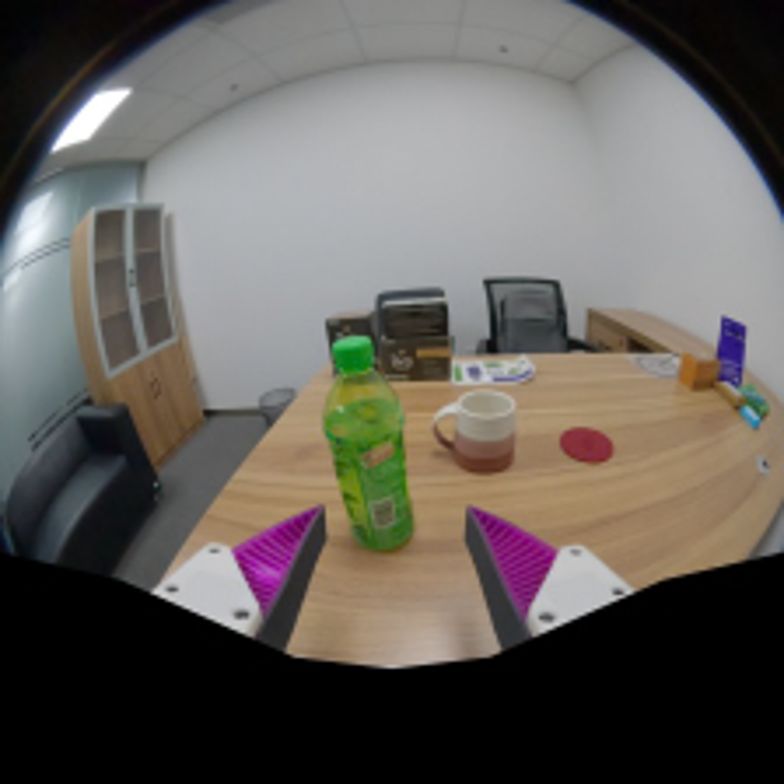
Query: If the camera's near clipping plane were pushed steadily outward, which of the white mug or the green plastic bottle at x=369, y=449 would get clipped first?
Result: the green plastic bottle
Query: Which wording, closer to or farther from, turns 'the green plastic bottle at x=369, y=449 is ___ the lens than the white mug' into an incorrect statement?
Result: farther from
